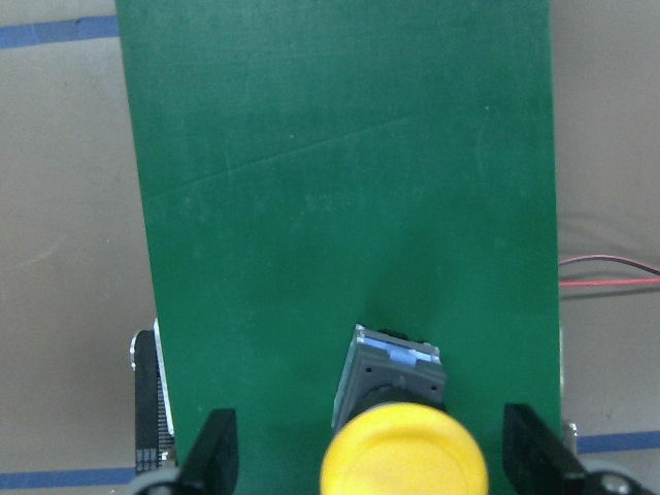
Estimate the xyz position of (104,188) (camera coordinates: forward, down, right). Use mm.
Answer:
(248, -29, -120)

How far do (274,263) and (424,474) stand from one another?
0.09 m

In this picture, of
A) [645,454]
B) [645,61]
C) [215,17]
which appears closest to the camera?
[215,17]

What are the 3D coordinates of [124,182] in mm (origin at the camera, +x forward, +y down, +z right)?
(247, -32, -110)

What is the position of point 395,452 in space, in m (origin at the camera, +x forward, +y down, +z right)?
(0.133, 0.058, 0.017)

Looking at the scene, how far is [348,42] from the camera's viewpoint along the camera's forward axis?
0.540 feet

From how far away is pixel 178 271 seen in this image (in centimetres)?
17.6

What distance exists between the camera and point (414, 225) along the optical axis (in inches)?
6.75

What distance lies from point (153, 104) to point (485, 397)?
0.529 ft

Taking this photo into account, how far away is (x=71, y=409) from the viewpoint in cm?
26.3

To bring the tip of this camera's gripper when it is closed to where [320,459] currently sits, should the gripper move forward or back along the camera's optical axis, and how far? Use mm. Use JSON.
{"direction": "forward", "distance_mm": 25}

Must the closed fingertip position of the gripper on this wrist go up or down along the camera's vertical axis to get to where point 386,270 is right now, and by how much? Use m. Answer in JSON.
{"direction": "up", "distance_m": 0.050}

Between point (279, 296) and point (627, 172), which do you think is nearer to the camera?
point (279, 296)

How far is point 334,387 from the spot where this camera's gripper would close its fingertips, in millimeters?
25

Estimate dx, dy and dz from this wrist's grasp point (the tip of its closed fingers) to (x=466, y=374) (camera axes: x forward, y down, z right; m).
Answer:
(0.018, -0.011, 0.038)

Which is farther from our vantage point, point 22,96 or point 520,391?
point 22,96

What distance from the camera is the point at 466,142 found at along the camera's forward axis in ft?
0.55

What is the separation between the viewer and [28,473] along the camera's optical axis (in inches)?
10.58

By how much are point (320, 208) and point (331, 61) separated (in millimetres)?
51

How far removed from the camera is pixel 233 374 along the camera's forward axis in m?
0.18

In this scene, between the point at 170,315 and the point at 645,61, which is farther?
the point at 645,61

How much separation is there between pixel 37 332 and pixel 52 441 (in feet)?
0.21

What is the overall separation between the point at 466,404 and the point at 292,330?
0.07 meters

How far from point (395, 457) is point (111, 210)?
19.3cm

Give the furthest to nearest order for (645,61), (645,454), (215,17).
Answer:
1. (645,454)
2. (645,61)
3. (215,17)

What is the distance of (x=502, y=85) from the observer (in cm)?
16.3

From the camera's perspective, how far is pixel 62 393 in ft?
0.86
